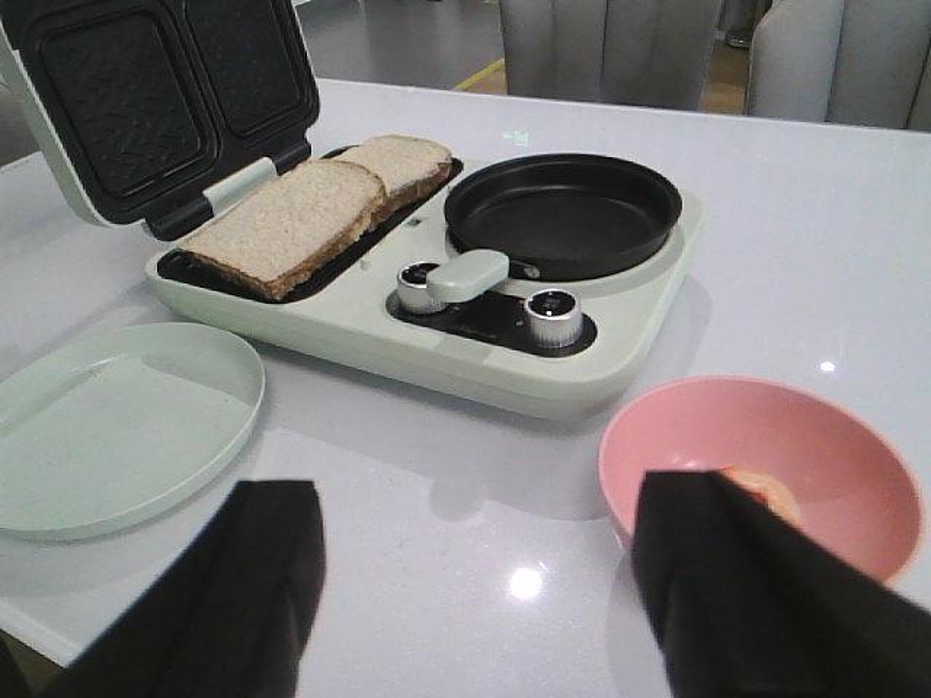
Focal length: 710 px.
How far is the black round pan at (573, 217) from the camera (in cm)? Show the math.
Actual span ≈ 15.7 cm
Edge pixels: (445, 217), (678, 217)
Span in pixels = 678 − 445 = 233 px
Distance = focal length × actual span ÷ span in pixels = 710 × 15.7 ÷ 233 = 47.8 cm
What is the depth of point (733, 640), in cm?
7.4
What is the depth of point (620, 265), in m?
0.449
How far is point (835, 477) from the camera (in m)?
0.347
